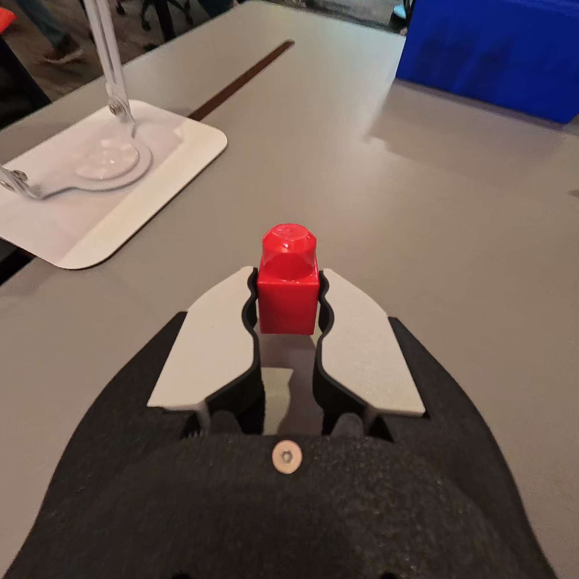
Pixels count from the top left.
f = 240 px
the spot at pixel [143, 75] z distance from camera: 0.353 m
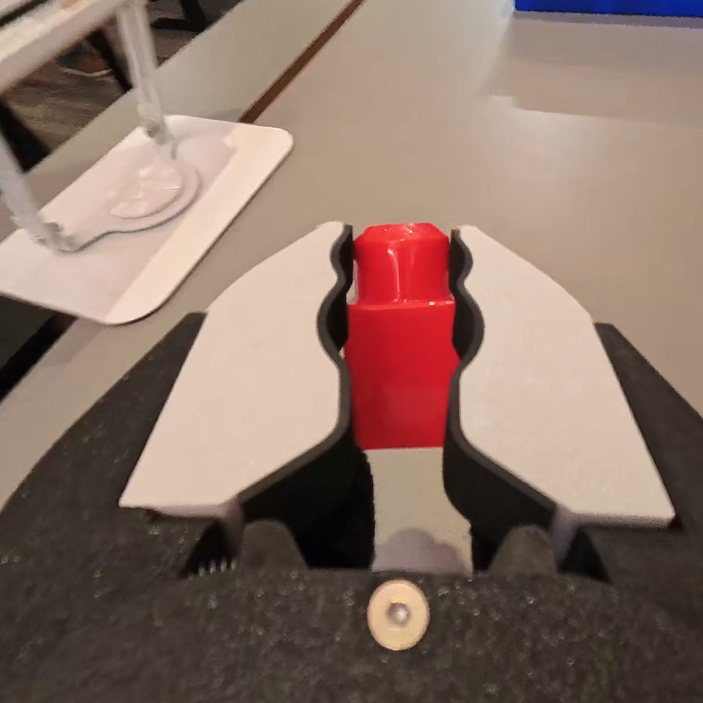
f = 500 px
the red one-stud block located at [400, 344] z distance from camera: 0.136 m
